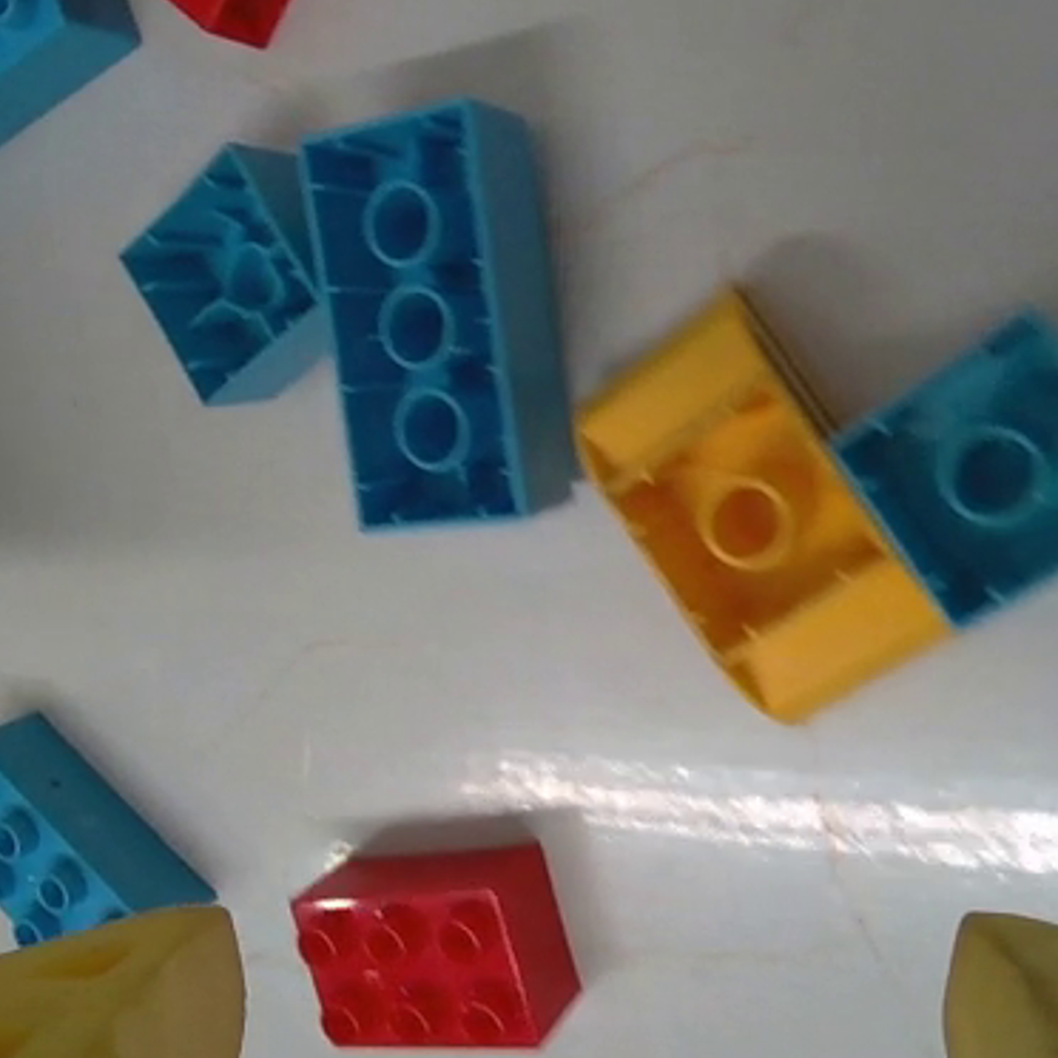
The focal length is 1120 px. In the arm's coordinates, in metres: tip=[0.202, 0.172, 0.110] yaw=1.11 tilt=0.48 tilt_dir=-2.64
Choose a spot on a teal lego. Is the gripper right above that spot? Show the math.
Teal lego: at (999, 467)
Spot straight below the gripper: (804, 697)
Offset right in the picture ≈ 0.025 m
Offset up in the picture ≈ 0.035 m
Picture right, in the arm's axes = (cos(yaw), sin(yaw)) = (cos(1.11), sin(1.11)) = (0.445, 0.896)
Picture up, in the arm's axes = (-sin(yaw), cos(yaw)) = (-0.896, 0.445)
Move = offset right × picture right + offset up × picture up = 0.025 × (0.445, 0.896) + 0.035 × (-0.896, 0.445) = (-0.020, 0.038) m
Target = tip + move = (0.202, 0.172) + (-0.020, 0.038) = (0.182, 0.210) m
Distance to move = √((-0.020)² + 0.038²) = 0.043 m
Lined up (within 0.02 m)? 0.043 ≥ 0.02, so no
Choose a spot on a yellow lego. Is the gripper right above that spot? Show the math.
Yellow lego: at (757, 547)
Spot straight below the gripper: (804, 697)
Offset right in the picture ≈ -0.008 m
Offset up in the picture ≈ 0.022 m
Picture right, in the arm's axes = (cos(yaw), sin(yaw)) = (cos(1.11), sin(1.11)) = (0.445, 0.896)
Picture up, in the arm's axes = (-sin(yaw), cos(yaw)) = (-0.896, 0.445)
Move = offset right × picture right + offset up × picture up = -0.008 × (0.445, 0.896) + 0.022 × (-0.896, 0.445) = (-0.023, 0.003) m
Target = tip + move = (0.202, 0.172) + (-0.023, 0.003) = (0.179, 0.175) m
Distance to move = √((-0.023)² + 0.003²) = 0.023 m
Lined up (within 0.02 m)? 0.023 ≥ 0.02, so no
